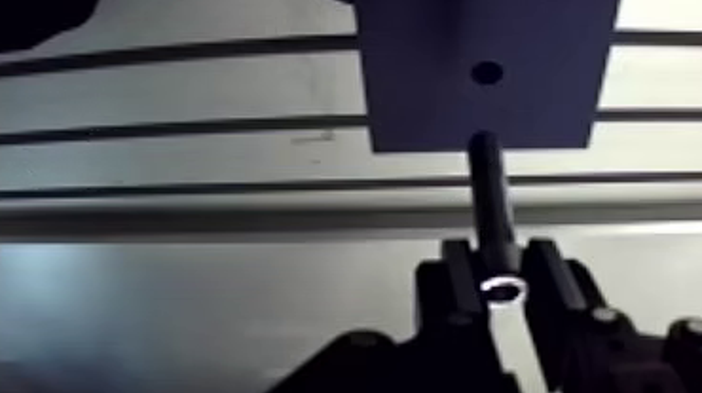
Question: Checking: how far is pixel column 331, row 319 from my camera right now? Roughly is fine.
Answer: I'd say 49 centimetres.

Question: How far is it from the dark blue block located at column 482, row 0 over to pixel column 276, row 158? Roughly is fine.
Answer: I'd say 19 centimetres.

Question: Can you see whether pixel column 397, row 295 or the dark blue block located at column 482, row 0 is farther from the camera?
Answer: That's pixel column 397, row 295.

Question: Find the depth of pixel column 276, row 158. Roughly is fine.
Answer: 37 centimetres, roughly.

